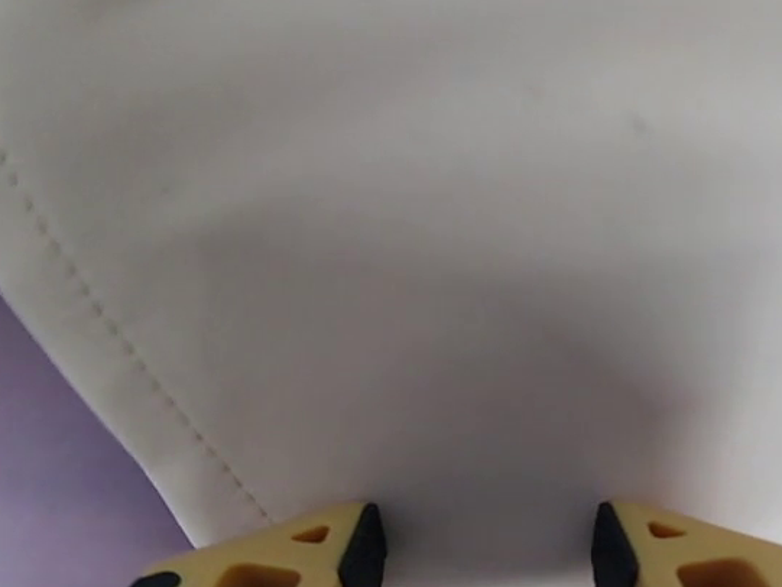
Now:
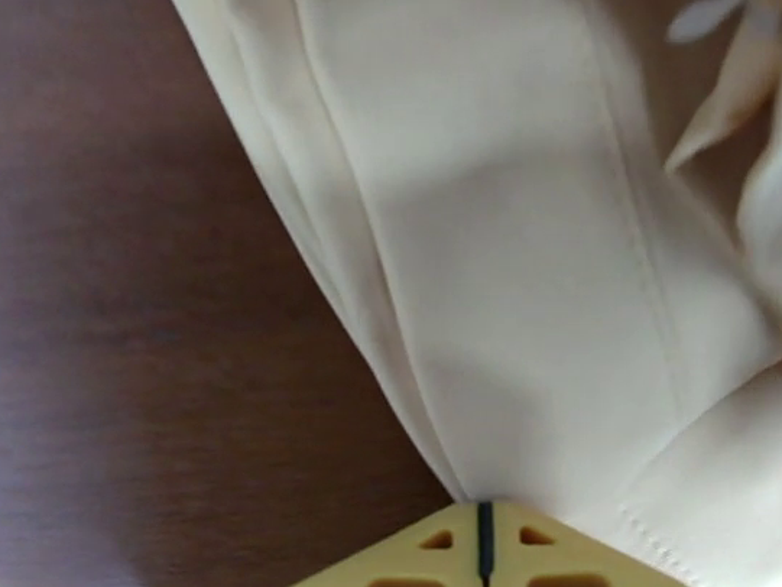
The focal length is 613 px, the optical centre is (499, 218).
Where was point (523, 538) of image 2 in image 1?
on the gripper
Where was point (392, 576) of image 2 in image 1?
on the gripper
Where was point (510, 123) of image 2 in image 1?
[722, 287]
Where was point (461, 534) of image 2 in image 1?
on the gripper
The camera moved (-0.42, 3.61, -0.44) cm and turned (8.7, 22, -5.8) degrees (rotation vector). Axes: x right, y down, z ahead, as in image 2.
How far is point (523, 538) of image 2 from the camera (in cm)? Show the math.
In image 1: it moves with the camera, so can't triangulate
Depth ≈ 7.7 cm
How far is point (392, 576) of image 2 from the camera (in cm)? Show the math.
In image 1: it moves with the camera, so can't triangulate
Depth ≈ 6.7 cm
